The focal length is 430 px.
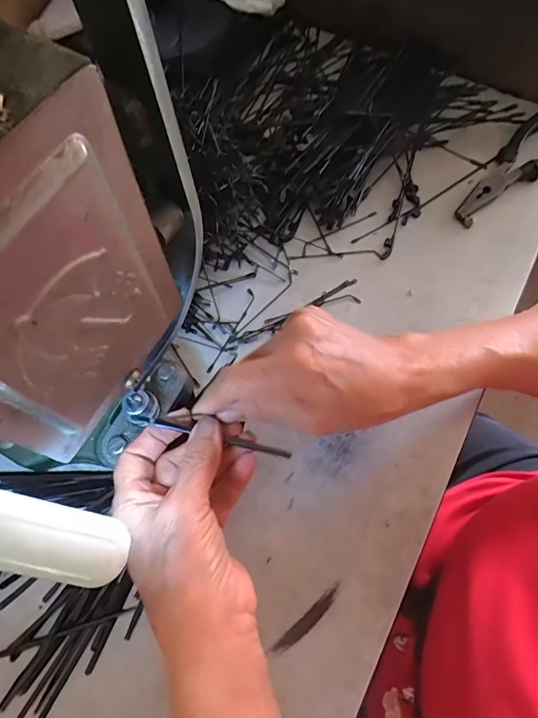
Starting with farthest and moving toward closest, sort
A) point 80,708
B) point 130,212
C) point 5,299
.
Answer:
1. point 80,708
2. point 130,212
3. point 5,299

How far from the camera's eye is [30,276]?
0.374 ft

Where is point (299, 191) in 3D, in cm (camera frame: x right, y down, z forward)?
(2.8, -15.2, 39.1)

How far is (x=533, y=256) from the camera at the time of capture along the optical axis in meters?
0.393

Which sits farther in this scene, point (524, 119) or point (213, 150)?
point (524, 119)

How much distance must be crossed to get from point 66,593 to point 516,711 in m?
0.271

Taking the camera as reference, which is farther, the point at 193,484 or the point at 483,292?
the point at 483,292

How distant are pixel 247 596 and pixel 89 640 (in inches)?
5.50

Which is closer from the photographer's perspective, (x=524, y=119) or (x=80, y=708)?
(x=80, y=708)

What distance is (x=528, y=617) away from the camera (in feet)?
0.762

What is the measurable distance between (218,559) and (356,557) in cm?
13.2

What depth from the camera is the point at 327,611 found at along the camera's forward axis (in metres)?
0.292

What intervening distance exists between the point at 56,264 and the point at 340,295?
0.291 meters

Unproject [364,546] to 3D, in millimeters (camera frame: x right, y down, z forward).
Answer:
(68, 133, 306)

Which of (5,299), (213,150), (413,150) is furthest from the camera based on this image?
(413,150)

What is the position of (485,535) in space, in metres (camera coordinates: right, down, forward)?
(0.154, 0.126, 0.307)

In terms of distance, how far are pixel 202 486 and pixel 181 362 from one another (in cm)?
14.8

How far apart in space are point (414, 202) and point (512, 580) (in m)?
0.320

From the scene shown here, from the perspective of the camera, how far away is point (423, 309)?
381 mm

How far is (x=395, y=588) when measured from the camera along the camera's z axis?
0.972 ft

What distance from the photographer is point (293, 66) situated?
0.459 metres

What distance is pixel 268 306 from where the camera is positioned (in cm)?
38.0

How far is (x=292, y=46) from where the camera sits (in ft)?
1.563
